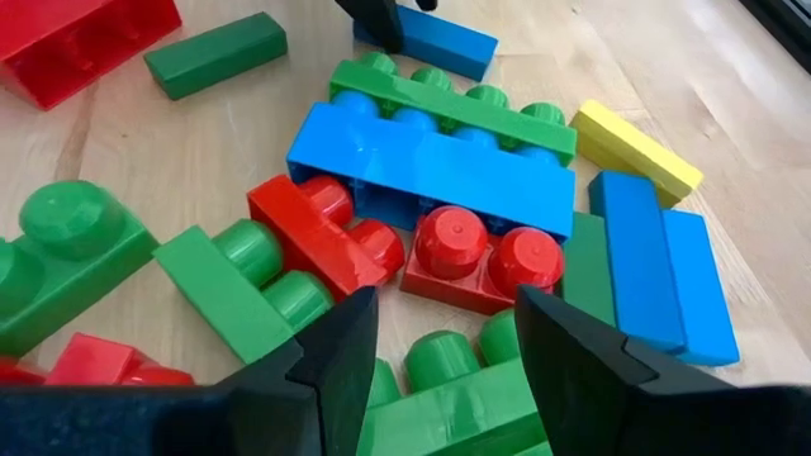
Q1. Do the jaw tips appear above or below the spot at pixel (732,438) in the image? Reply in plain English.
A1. In the image, the jaw tips are above the spot at pixel (732,438).

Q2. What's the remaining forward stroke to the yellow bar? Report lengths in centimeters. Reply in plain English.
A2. Around 12.4cm forward.

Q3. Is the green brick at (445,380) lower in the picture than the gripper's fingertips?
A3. Yes.

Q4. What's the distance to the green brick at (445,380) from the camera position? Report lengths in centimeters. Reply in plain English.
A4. Its depth is about 14.6cm.

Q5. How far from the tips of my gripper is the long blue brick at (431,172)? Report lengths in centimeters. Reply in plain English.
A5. Close to 8.5cm.

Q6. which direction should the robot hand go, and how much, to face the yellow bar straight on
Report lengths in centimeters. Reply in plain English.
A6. Move 10.9cm right and 1.9cm up.

